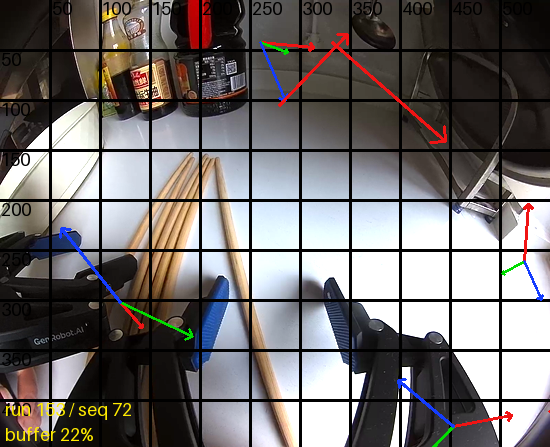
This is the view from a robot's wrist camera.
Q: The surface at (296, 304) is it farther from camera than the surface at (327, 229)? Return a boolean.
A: False
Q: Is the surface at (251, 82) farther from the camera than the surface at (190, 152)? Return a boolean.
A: True
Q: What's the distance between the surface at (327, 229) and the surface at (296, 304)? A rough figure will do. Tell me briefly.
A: 0.06 metres
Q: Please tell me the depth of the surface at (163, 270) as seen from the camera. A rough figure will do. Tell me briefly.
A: Roughly 0.12 metres from the viewpoint.
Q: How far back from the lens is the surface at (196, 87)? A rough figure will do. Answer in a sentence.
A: I'd estimate 0.21 metres.
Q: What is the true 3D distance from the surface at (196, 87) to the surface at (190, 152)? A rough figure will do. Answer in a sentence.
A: They're about 0.11 metres apart.
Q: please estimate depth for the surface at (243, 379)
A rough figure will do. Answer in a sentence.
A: The camera is 0.09 metres from the surface at (243, 379).
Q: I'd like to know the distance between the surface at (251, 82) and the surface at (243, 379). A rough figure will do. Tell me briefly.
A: Best guess: 0.41 metres.
